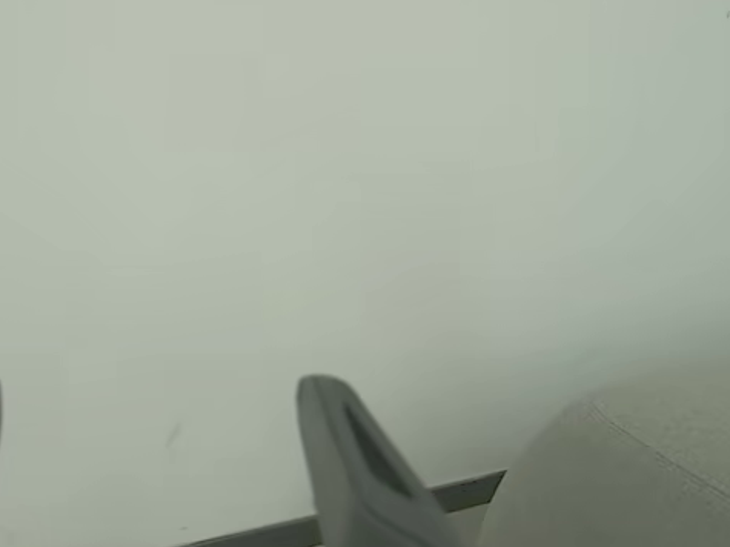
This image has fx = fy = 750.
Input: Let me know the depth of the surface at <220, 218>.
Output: Approx. 692 millimeters
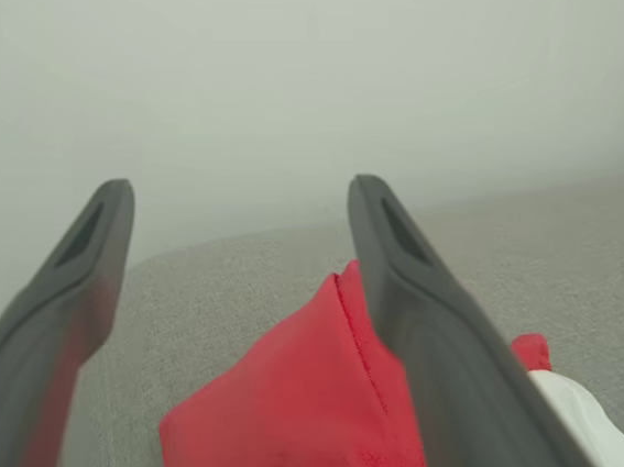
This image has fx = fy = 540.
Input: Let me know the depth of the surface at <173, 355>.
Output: Approx. 357 millimeters
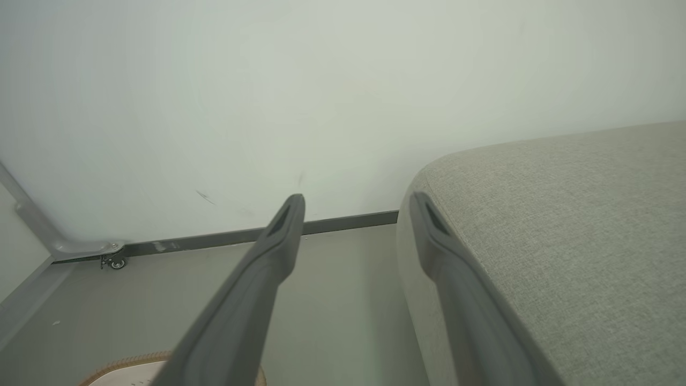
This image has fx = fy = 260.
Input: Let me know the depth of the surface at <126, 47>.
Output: Approx. 521 millimeters
